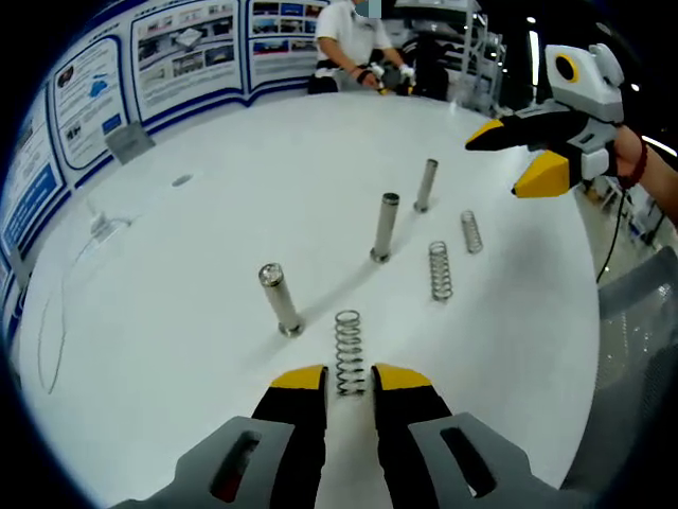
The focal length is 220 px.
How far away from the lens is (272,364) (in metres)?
0.123

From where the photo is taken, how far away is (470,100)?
203.2 centimetres

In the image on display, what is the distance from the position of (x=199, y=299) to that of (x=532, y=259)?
0.329 m

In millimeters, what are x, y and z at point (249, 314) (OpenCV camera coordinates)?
(-68, 38, 146)

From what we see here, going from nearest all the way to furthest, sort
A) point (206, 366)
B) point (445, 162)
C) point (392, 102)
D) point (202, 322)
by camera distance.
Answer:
point (206, 366)
point (202, 322)
point (445, 162)
point (392, 102)

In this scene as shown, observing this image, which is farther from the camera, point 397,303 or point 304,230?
point 304,230

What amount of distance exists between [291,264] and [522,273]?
221mm

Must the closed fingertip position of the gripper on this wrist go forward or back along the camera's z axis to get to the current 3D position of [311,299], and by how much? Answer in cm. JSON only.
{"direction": "forward", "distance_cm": 4.1}

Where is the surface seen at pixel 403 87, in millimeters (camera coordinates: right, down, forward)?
(351, -1062, 1052)

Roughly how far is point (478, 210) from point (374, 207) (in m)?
0.135

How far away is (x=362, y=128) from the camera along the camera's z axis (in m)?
0.438

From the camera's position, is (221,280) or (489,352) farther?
(221,280)

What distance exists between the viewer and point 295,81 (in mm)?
1741

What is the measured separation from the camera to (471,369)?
12.0 cm

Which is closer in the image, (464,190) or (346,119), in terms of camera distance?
(464,190)

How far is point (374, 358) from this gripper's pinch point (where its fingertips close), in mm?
19

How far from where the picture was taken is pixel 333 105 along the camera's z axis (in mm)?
657

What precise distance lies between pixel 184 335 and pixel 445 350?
0.186 meters

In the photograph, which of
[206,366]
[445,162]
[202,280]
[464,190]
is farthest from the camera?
[445,162]

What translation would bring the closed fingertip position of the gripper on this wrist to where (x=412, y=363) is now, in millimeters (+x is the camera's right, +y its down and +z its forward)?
(38, 6, 11)

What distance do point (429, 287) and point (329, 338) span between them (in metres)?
0.084

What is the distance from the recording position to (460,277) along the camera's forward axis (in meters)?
0.172

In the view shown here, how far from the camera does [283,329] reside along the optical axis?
0.447ft

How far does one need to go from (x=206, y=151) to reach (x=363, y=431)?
53.8 centimetres

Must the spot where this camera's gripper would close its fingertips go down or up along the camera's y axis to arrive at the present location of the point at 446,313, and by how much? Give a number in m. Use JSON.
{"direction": "up", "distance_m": 0.020}

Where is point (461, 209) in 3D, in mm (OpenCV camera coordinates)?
(137, -61, 238)

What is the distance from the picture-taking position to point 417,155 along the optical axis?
1.125 ft
